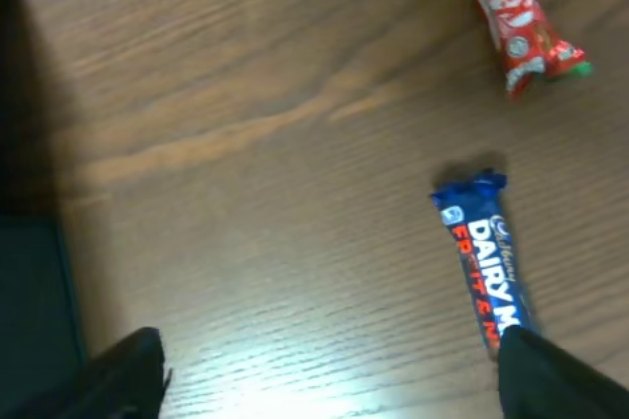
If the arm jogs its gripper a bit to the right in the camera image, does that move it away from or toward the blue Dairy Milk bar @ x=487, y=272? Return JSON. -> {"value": "toward"}
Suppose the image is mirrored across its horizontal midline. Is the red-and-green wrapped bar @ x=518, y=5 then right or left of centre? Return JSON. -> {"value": "right"}
